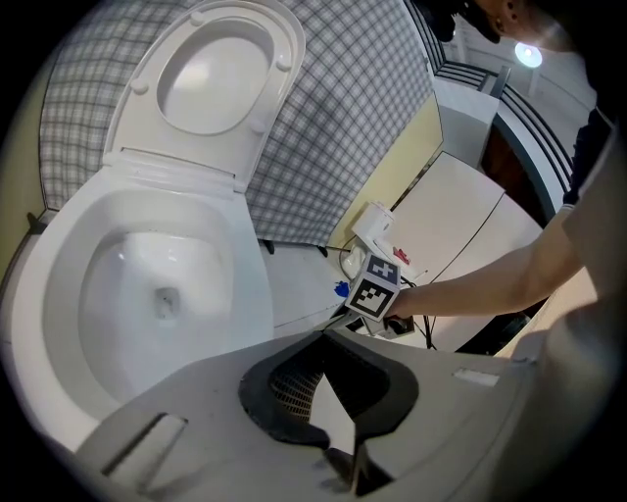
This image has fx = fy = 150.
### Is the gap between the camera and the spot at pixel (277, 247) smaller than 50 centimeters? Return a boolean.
false

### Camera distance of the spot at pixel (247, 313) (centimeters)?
approx. 17 centimeters

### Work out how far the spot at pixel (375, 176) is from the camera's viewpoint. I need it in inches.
approx. 42 inches

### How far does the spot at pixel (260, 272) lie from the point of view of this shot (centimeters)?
approx. 22 centimeters

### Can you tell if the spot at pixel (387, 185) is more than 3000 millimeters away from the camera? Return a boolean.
false

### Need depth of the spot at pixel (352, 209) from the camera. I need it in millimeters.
approx. 1206 millimeters

